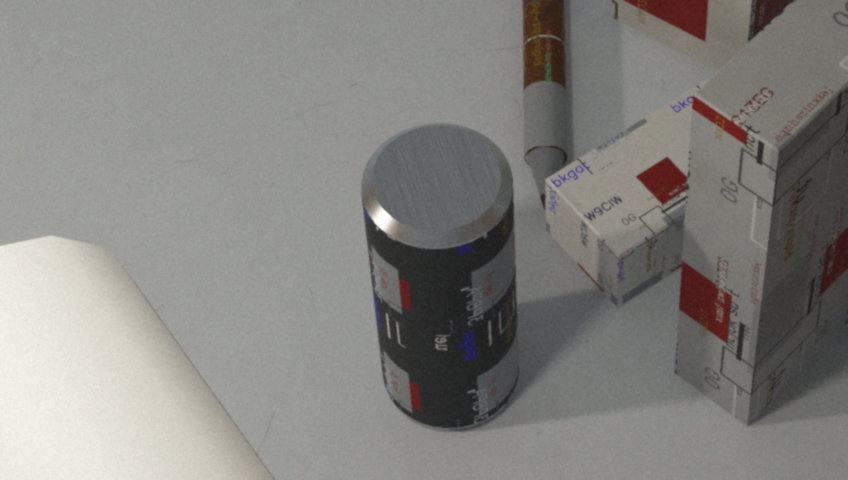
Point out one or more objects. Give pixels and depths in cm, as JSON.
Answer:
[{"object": "can", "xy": [443, 273], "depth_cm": 89.8}]

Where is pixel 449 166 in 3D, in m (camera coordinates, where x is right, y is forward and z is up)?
(0.009, 0.898, 0.026)

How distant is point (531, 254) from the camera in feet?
3.40

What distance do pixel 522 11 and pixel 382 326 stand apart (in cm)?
20.9

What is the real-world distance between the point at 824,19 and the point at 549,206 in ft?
0.62

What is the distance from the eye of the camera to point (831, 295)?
97.4 cm

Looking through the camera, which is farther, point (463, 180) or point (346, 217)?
point (346, 217)

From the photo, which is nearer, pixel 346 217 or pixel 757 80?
pixel 757 80

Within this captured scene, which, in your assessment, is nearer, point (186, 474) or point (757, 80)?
point (186, 474)

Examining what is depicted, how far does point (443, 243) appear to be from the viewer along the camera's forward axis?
884mm

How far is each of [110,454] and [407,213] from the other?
0.31 m

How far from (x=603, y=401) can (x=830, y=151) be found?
0.17 meters

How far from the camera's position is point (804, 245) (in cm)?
91.5

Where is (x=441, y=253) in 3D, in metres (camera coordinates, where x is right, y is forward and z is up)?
(0.006, 0.888, -0.005)

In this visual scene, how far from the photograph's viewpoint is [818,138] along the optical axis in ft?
2.82

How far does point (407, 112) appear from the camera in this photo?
42.50 inches

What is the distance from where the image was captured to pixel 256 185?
1.06m

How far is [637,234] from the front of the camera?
39.19 inches
